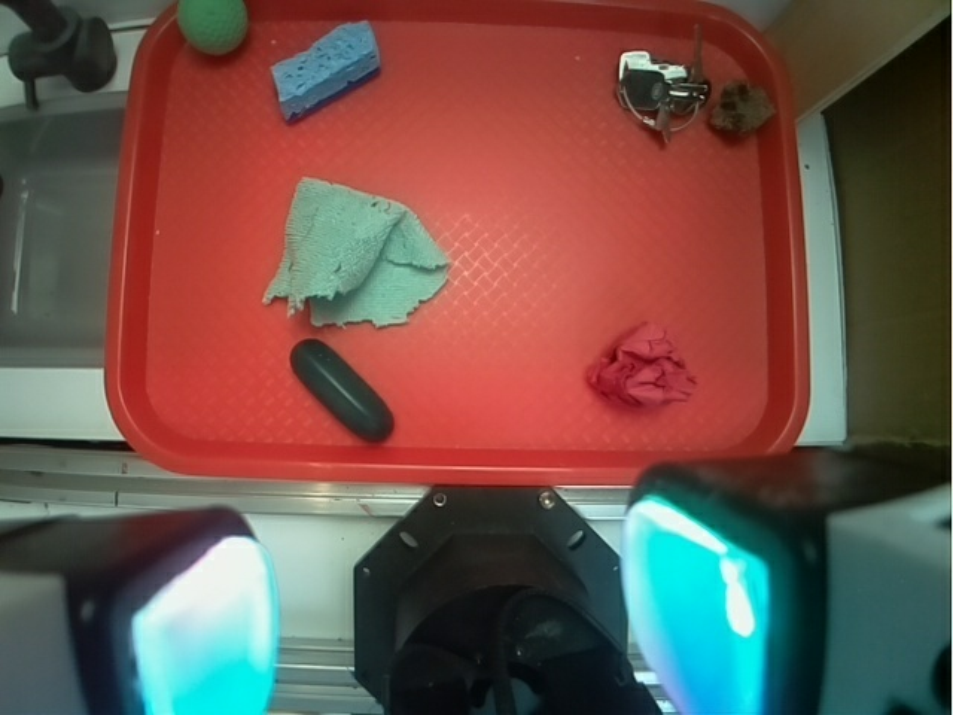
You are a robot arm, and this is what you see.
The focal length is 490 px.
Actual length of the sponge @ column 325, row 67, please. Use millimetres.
around 65 mm
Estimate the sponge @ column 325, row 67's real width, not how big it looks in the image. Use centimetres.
around 3.0 cm
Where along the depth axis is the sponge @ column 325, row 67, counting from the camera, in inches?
around 10.9 in
